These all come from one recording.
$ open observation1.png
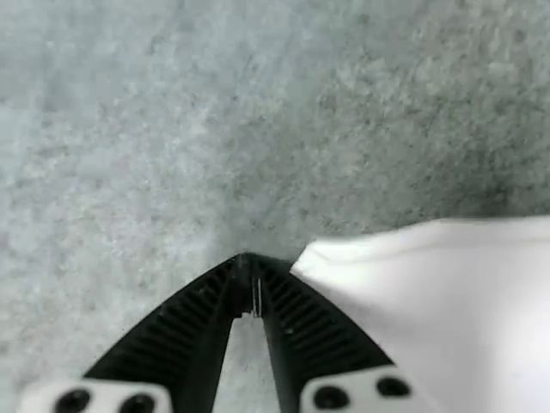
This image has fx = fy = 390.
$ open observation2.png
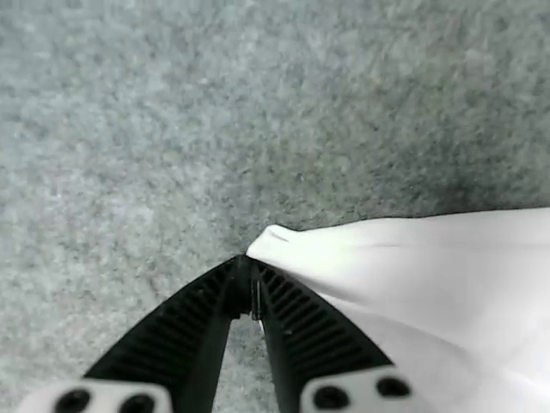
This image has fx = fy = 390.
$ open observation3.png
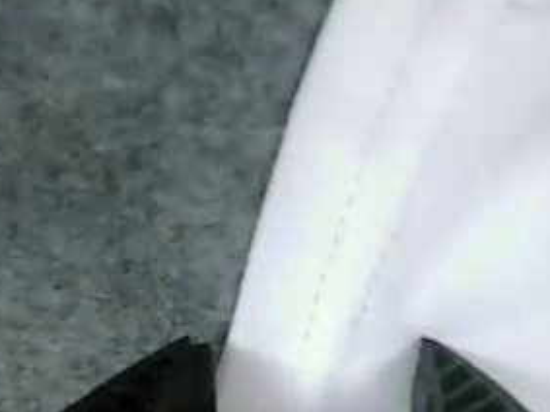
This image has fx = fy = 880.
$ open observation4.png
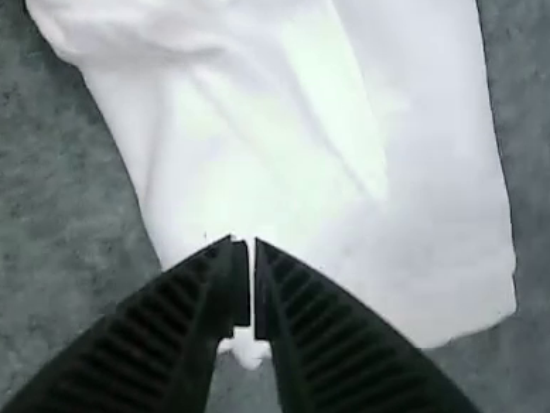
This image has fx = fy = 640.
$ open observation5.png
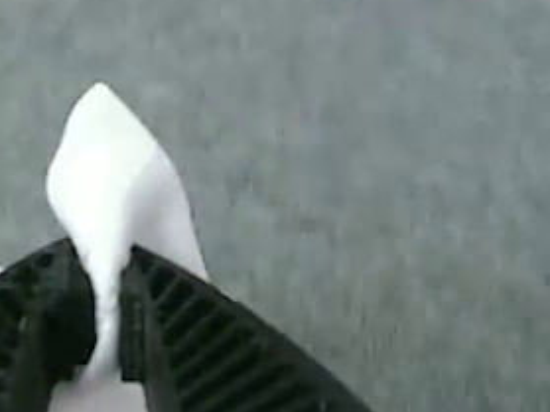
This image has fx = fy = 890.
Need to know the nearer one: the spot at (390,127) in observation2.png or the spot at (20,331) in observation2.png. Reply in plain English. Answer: Of the spot at (390,127) in observation2.png and the spot at (20,331) in observation2.png, the one in front from the camera's view is the spot at (390,127) in observation2.png.
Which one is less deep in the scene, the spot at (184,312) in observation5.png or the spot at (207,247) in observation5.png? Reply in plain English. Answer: In the comparison between the spot at (184,312) in observation5.png and the spot at (207,247) in observation5.png, the closer to the camera is the spot at (184,312) in observation5.png.
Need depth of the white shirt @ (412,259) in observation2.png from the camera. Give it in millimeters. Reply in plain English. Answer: The white shirt @ (412,259) in observation2.png sits 112 millimetres from the camera.
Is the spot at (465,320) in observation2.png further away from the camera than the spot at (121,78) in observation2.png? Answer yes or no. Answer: Yes
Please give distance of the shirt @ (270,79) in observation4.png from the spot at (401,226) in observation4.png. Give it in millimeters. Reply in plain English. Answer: The distance from the shirt @ (270,79) in observation4.png to the spot at (401,226) in observation4.png is 70 millimetres.
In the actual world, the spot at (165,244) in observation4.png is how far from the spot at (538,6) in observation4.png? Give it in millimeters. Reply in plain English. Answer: Measured point to point, the spot at (165,244) in observation4.png and the spot at (538,6) in observation4.png are 143 millimetres apart.
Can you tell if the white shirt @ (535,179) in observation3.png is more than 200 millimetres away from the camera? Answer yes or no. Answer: No
